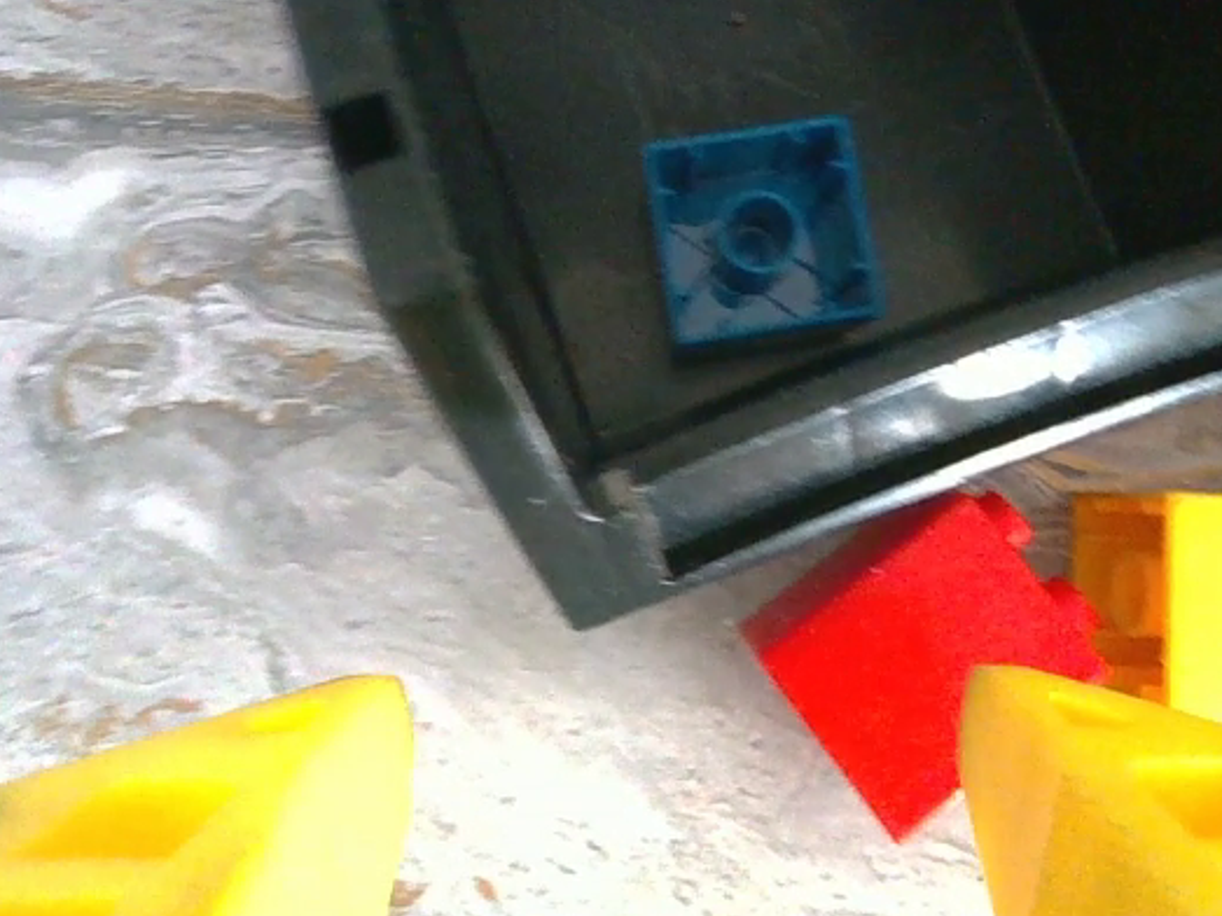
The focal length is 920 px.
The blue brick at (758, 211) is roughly 1.3 inches across.
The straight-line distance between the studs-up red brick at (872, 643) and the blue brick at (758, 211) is 2.6 inches.
